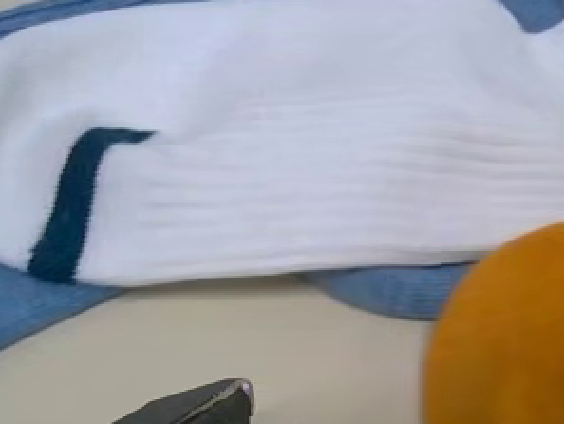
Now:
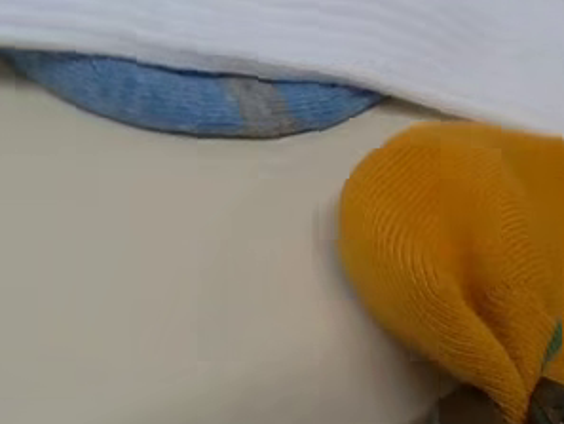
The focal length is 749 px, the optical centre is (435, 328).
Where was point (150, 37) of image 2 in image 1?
[412, 242]
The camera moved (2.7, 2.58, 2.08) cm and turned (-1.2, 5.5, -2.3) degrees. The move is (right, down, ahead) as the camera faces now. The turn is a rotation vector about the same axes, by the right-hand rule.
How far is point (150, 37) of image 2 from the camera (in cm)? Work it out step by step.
Same point in image 1: (412, 242)
Lens distortion: small
Corrected for the turn = (412, 242) rotated by (1.2, -5.5, 2.3) degrees = (343, 223)
Shift in x = 343 − 150 = 193 px
Pixels from centre = 343 − 435 = -92 px
Depth = (focal length × move right − pixels from centre × move ahead) / shift = (749 × 2.7 − (-92) × 2.08) / 193 = (2022.3 − (-191.36)) / 193 = 2213.66 / 193 = 11.5 cm
